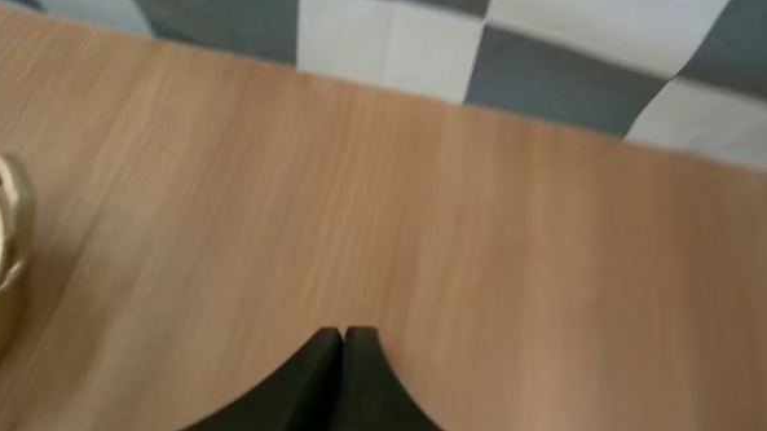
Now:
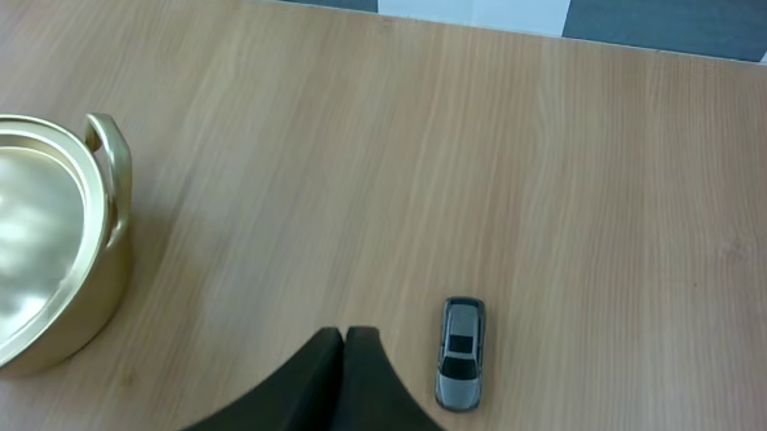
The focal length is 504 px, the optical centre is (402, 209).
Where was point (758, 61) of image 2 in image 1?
[624, 136]
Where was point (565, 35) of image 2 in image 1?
[467, 102]
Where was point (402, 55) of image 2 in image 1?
[318, 109]
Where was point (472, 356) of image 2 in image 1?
hidden
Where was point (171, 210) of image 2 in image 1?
[73, 250]
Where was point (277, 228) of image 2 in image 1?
[185, 270]
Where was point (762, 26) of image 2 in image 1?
[625, 109]
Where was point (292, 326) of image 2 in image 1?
[195, 369]
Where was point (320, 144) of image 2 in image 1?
[233, 189]
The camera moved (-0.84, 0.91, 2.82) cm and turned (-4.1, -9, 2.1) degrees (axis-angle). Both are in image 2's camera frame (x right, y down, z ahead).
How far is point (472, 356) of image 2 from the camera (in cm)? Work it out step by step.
Same point in image 1: hidden, so can't triangulate
Depth by eye: about 29.1 cm
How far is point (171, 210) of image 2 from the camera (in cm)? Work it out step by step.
Same point in image 1: (73, 250)
Lens distortion: small
Corrected for the turn = (73, 250) rotated by (4.1, 9, -2.1) degrees = (178, 222)
Parallax in y = 222 - 210 = 12 px
Pixels from centre = 222 - 209 = 13 px
Depth = (focal length * move down - pixels from centre * move ahead) / parallax = (504 * 0.91 - 13 * 2.82) / 12 = (458.64 - 36.66) / 12 = 421.98 / 12 = 35.2 cm
